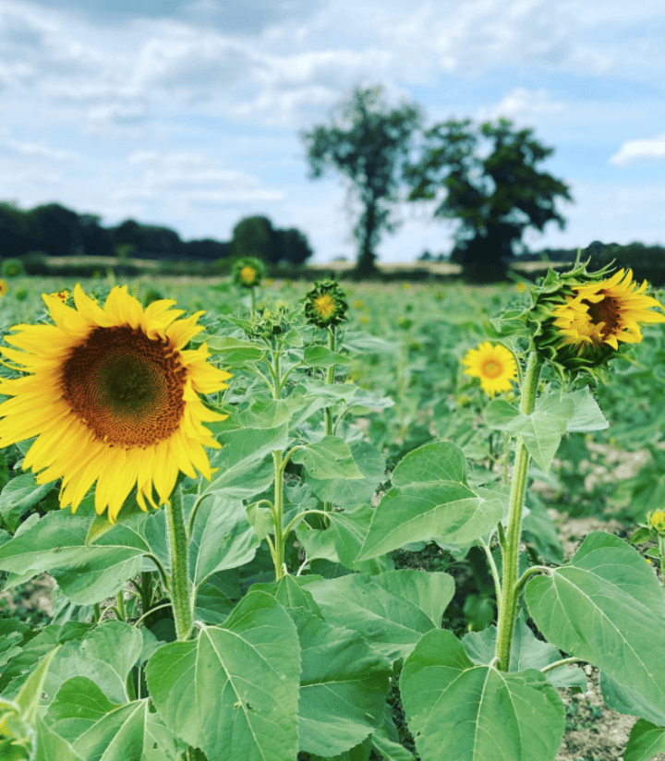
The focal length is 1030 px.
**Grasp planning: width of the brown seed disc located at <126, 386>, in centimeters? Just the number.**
9.4

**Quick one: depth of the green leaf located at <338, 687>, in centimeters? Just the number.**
90.6

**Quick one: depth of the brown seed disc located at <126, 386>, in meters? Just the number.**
0.840

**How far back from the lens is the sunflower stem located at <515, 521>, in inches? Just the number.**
36.8

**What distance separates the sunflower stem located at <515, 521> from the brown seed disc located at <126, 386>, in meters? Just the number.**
0.368

